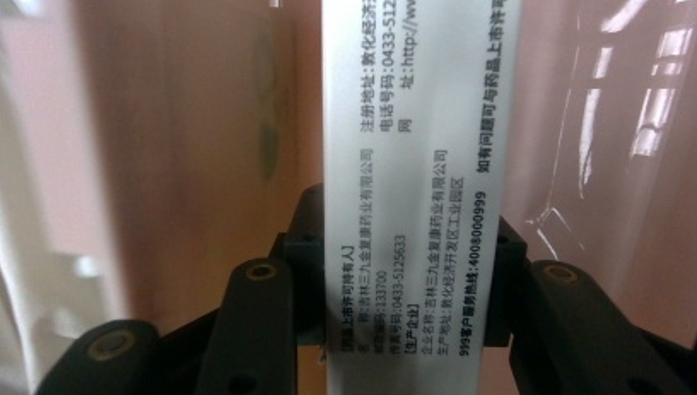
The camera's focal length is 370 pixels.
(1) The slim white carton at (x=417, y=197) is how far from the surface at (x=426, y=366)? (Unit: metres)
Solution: Roughly 0.037 meters.
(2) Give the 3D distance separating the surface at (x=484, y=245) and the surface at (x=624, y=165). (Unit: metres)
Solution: Roughly 0.128 meters.
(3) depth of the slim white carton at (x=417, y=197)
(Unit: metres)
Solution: Roughly 0.067 meters.
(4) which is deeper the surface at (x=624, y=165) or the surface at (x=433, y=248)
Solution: The surface at (x=624, y=165).
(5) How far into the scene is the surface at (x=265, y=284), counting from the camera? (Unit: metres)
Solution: Roughly 0.069 meters.
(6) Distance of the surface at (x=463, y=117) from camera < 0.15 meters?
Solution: Yep.
